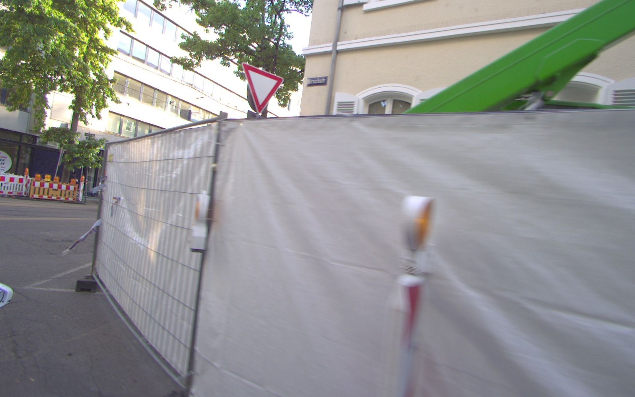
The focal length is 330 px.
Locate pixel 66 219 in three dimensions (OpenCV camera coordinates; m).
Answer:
(-9.22, 0.44, 11.93)

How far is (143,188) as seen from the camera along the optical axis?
10.6ft

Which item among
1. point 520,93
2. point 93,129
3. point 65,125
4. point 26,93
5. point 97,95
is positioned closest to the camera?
point 520,93

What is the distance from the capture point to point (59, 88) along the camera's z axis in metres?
19.2

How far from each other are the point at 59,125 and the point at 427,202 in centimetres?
2879

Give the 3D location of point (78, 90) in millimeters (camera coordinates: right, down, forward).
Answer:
(-14550, -6817, 19786)

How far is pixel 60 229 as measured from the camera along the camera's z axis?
378 inches

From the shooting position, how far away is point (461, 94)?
136 cm

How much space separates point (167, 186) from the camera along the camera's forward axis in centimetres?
278

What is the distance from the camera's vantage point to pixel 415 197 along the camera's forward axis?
1.27 m

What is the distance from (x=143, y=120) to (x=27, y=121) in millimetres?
7916

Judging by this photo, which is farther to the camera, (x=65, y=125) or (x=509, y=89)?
(x=65, y=125)

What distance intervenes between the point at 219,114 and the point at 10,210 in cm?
1504

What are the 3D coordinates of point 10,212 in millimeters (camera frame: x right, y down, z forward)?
(-11111, 169, 11769)

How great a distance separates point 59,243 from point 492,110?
30.1 feet

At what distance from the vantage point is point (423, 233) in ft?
4.17

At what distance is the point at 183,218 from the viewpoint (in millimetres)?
2555

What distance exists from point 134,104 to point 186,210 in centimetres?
2955

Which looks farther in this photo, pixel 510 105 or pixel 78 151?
pixel 78 151

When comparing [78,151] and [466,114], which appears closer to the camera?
[466,114]

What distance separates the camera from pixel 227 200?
6.84 ft

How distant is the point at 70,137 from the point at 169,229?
22022mm

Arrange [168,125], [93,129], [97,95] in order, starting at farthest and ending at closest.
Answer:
[168,125]
[93,129]
[97,95]
